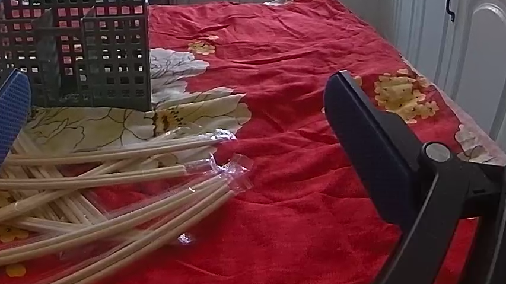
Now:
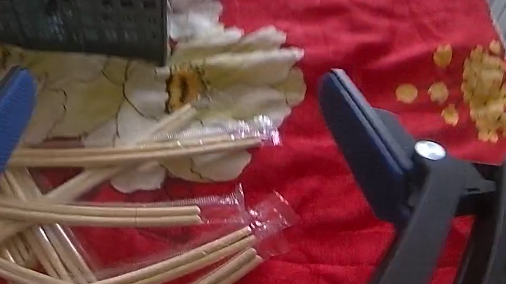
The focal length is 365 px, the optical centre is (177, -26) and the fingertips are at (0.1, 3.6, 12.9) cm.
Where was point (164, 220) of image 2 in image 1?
[159, 175]
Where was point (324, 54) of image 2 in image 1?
[262, 93]
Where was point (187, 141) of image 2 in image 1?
[172, 142]
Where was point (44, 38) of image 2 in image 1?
[62, 101]
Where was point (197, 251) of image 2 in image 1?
[187, 190]
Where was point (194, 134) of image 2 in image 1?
[176, 140]
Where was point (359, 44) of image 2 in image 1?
[288, 86]
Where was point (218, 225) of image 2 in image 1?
[200, 175]
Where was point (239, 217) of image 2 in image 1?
[214, 171]
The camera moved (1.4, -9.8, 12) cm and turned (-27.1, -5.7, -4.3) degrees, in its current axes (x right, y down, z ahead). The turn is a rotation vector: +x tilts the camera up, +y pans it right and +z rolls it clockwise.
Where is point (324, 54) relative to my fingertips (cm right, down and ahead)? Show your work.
Same point in image 1: (262, 93)
Lens distortion: large, but it has little effect on this depth
Corrected for the turn = (262, 93) rotated by (27.1, 5.7, 4.3) degrees = (295, -76)
Shift in y = -76 − 54 = -130 px
Pixels from centre = -76 − (-26) = -50 px
Depth = (focal length × move down − pixels from centre × move ahead) ÷ shift = (365 × (-9.8) − (-50) × 12) ÷ (-130) = (-3577 − (-600)) ÷ (-130) = -2977 ÷ (-130) = 22.9 cm
Right of the camera ≈ 10.0 cm
Down from the camera ≈ 5.5 cm
From the fingertips = (right, down, depth) − fingertips = (10.0, 5.5, 22.9) − (0.1, 3.6, 12.9) = (9.9, 1.9, 10.0) cm
Would the fingertips close on that exact spot? no
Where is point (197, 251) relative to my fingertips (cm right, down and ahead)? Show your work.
Same point in image 1: (187, 190)
Lens distortion: too large to triangulate
Estimated depth ≈ 13.5 cm
Right of the camera ≈ 1.0 cm
Down from the camera ≈ 13.1 cm
From the fingertips = (right, down, depth) − fingertips = (1.0, 13.1, 13.5) − (0.1, 3.6, 12.9) = (0.9, 9.5, 0.6) cm
Would the fingertips close on that exact spot? no
